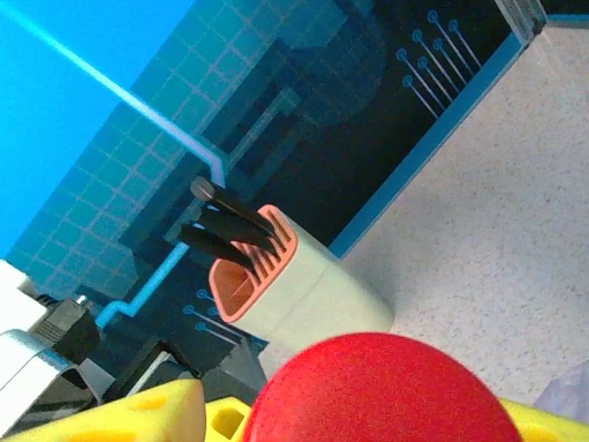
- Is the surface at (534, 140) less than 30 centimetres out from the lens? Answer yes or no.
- no
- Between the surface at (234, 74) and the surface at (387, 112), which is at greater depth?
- the surface at (387, 112)
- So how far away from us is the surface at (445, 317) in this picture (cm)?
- around 54.7 centimetres
